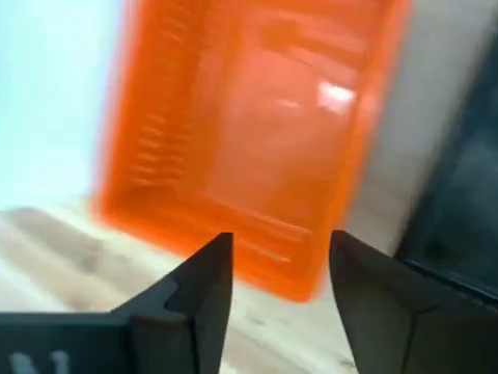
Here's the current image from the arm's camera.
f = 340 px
- Check whether the orange basket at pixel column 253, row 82 sits less than 25 centimeters away from the jaw tips. Write 1 for yes and 0 for no.
- 1
